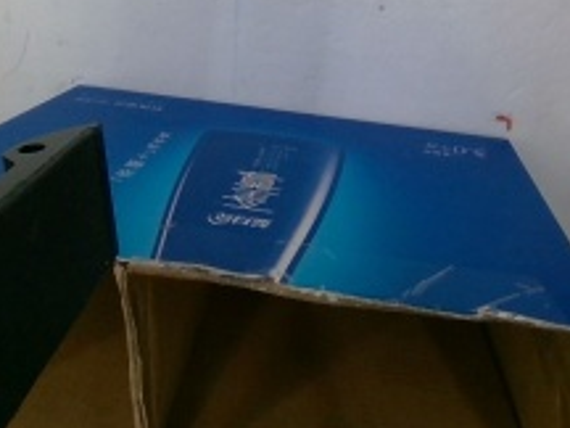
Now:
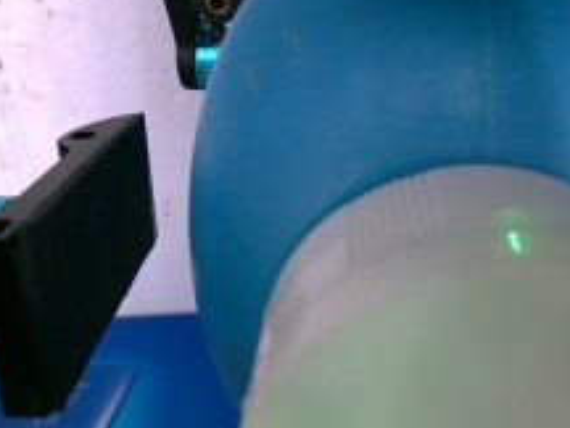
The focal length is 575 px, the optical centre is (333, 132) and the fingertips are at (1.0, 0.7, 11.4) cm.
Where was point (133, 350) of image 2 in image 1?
[334, 136]
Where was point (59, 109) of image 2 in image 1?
out of view
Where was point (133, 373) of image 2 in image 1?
[339, 150]
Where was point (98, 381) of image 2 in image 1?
[306, 147]
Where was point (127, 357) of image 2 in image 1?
[329, 139]
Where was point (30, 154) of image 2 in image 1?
out of view
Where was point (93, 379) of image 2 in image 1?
[299, 146]
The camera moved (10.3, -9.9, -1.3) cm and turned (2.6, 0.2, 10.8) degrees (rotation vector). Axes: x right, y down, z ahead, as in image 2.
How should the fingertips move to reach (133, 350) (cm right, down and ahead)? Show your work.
Match in image 1: (334, 136)
Lens distortion: small
With the camera's turn undone = (334, 136) rotated by (-2.6, -0.2, -10.8) degrees = (335, 162)
Disparity in x = 335 - 133 = 202 px
Pixels from centre = 335 - 333 = 2 px
Depth = (focal length * move right - pixels from centre * move ahead) / disparity = (575 * 10.3 - 2 * (-1.3)) / 202 = (5922.5 - (-2.6)) / 202 = 5925.1 / 202 = 29.3 cm
Right of the camera = (x - centre x) * depth / focal length = (133 - 333) * 29.3 / 575 = -10.2 cm
Down from the camera = (y - centre y) * depth / focal length = (350 - 132) * 29.3 / 575 = 11.1 cm
From the fingertips = (right, down, depth) - fingertips = (-10.2, 11.1, 29.3) - (1.0, 0.7, 11.4) = (-11.2, 10.4, 17.9) cm
Is that point where the fingertips would close? no
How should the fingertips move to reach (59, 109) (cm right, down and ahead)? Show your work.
Match in image 1: out of view, so can't triangulate
Depth: about 29.4 cm
Right of the camera = (x - centre x) * depth / focal length = (59 - 333) * 29.4 / 575 = -14.0 cm
Down from the camera = (y - centre y) * depth / focal length = (109 - 132) * 29.4 / 575 = -1.2 cm
From the fingertips = (right, down, depth) - fingertips = (-14.0, -1.2, 29.4) - (1.0, 0.7, 11.4) = (-15.0, -1.9, 18.0) cm
Is that point where the fingertips would close? no
